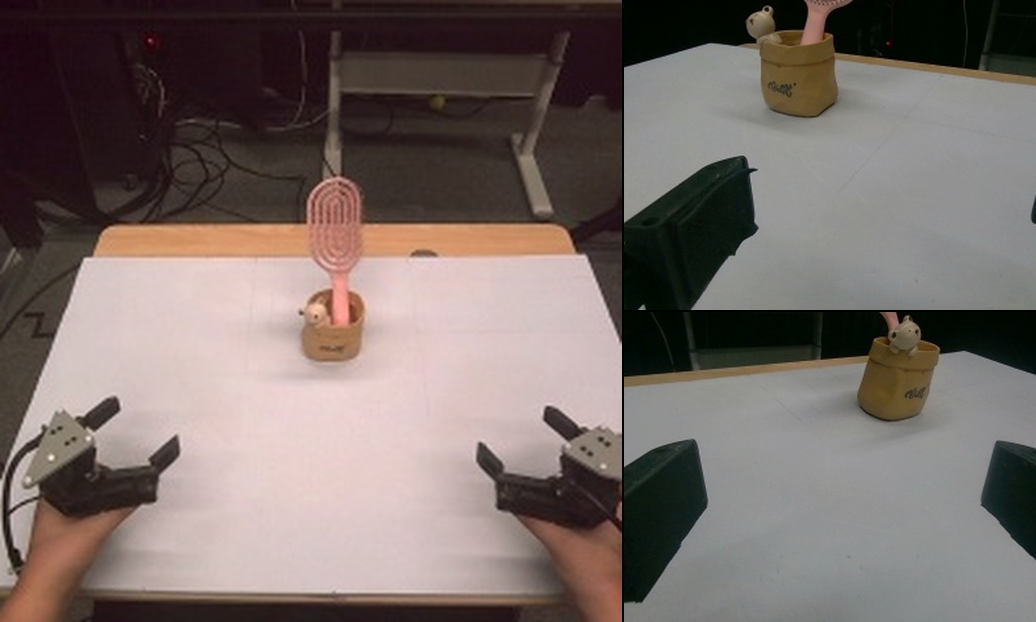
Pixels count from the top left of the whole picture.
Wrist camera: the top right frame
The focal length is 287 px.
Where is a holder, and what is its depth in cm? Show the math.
Location: (799, 73)
Edges: (762, 76), (834, 71)
Span in pixels = √((834 - 762)² + (76 - 71)²) = 72 px
True span ≈ 7.6 cm
Depth = focal length × true span / span in pixels = 287 × 7.6 / 72 = 30.3 cm
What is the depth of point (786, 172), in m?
0.233
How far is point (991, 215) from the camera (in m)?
0.189
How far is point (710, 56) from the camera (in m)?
0.531
